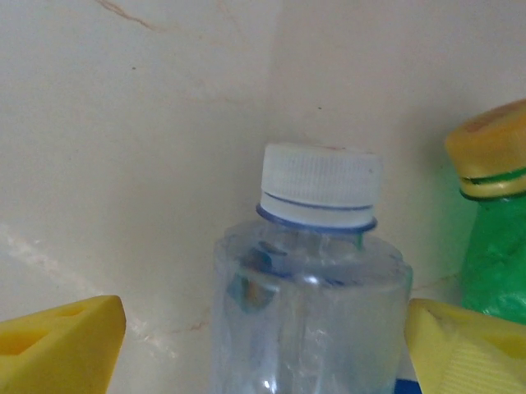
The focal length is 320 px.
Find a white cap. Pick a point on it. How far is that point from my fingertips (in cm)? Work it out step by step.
Where the fingertips would meet: pixel (266, 312), depth ≈ 9.4 cm
White cap: pixel (320, 186), depth ≈ 7.7 cm
Ahead = object depth - fingertip depth = 7.7 - 9.4 = -1.7 cm
Right of the fingertips ≈ 1.3 cm
Down from the fingertips ≈ -3.6 cm
Total distance = √(ahead² + right² + down²) = √((-1.7)² + 1.3² + (-3.6)²) = 4.2 cm
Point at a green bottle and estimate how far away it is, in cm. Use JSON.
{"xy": [486, 148], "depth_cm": 9.1}
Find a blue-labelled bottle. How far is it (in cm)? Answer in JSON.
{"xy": [313, 290], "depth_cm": 7.5}
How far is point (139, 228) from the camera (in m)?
0.115
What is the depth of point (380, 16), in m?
0.108
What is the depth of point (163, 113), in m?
0.107
